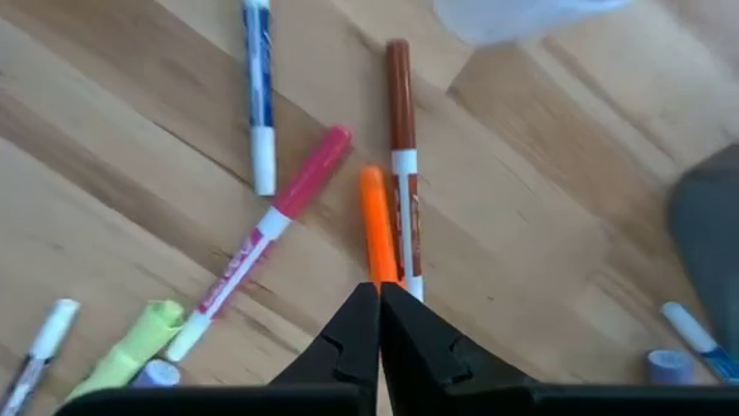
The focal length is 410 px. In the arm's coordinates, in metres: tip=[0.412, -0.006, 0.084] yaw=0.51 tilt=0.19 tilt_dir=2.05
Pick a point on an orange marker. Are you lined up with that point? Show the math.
Orange marker: pixel (374, 226)
Going straight down, the gripper lands at: (362, 237)
Gap right in the picture ~ 0.005 m
Gap up in the picture ~ 0.006 m
Picture right, in the arm's axes = (cos(yaw), sin(yaw)) = (cos(0.51), sin(0.51)) = (0.873, 0.488)
Picture up, in the arm's axes = (-sin(yaw), cos(yaw)) = (-0.488, 0.873)
Move = gap right * picture right + gap up * picture up = 0.005 * (0.873, 0.488) + 0.006 * (-0.488, 0.873) = (0.001, 0.008) m
New position = tip + move = (0.412, -0.006) + (0.001, 0.008) = (0.413, 0.002) m
Length of the move = sqrt(0.001**2 + 0.008**2) = 0.008 m
Lined up (within 0.02 m)? 0.008 < 0.02, so yes
